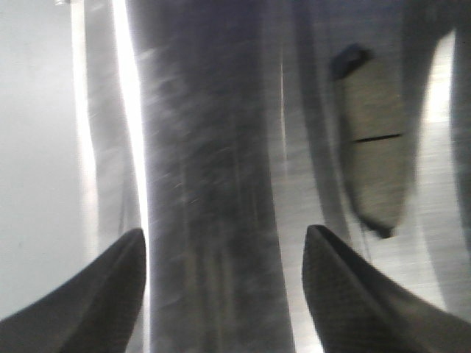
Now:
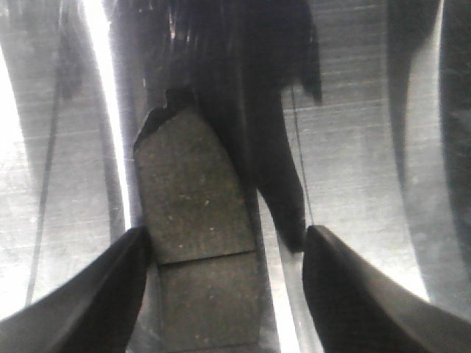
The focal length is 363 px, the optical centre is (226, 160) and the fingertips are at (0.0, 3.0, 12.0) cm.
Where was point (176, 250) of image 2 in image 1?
[363, 132]
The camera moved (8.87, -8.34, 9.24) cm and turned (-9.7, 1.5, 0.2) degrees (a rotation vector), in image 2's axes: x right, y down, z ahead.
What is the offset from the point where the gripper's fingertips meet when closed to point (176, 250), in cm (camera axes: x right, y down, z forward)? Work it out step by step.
In image 1: (363, 132)
Lens distortion: small
Without the rotation = (363, 132) rotated by (9.7, -1.5, -0.2) degrees = (356, 69)
Disparity in y = 69 - 250 = -181 px
Pixels from centre = 69 - 160 = -91 px
Depth = (focal length * move down - pixels from centre * move ahead) / disparity = (363 * (-8.34) - (-91) * 9.24) / (-181) = (-3027.42 - (-840.84)) / (-181) = -2186.58 / (-181) = 12.1 cm
Right of the camera = (x - centre x) * depth / focal length = (176 - 226) * 12.1 / 363 = -1.7 cm
Down from the camera = (y - centre y) * depth / focal length = (250 - 160) * 12.1 / 363 = 3.0 cm
Offset = (right, down, depth) - fingertips = (-1.7, 3.0, 12.1) - (0.0, 3.0, 12.0) = (-1.7, 0.0, 0.1) cm
Is that point where the fingertips would close? yes
